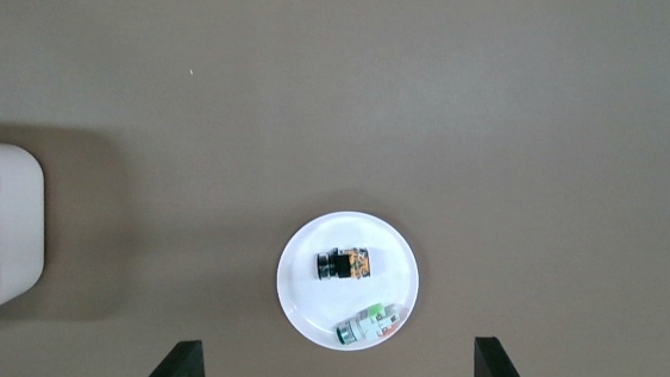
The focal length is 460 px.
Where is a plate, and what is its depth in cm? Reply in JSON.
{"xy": [317, 303], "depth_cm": 61.7}
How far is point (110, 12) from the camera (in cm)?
59.0
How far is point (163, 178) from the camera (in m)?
0.606
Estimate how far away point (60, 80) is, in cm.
59.5
